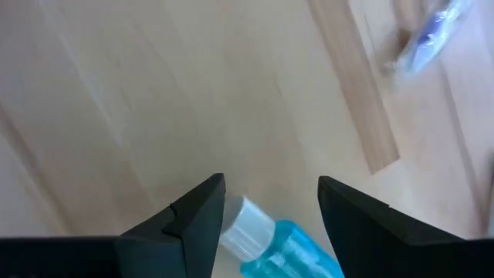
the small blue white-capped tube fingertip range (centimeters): 3.1
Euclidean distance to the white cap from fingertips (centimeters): 2.1
